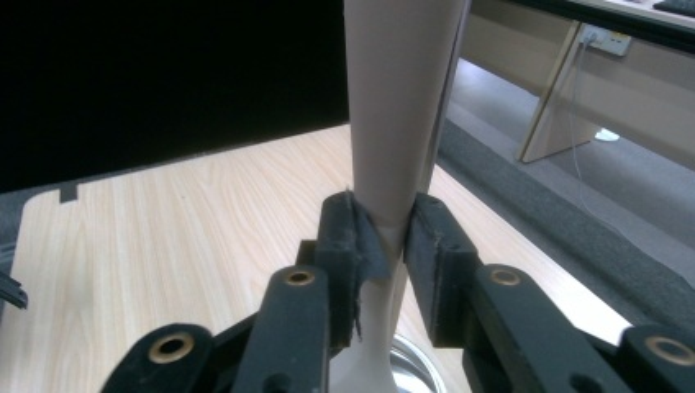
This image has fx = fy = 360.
Q1. Which is further off, point [523, 102] or point [408, 238]?
A1. point [523, 102]

Q2. what depth is point [528, 59] at
I need it in meters. No need to be exact. Number only.
A2. 1.6

Q3. So how far is point [443, 308] from point [528, 59] (meters)? No need to be exact. Number only.
A3. 1.8

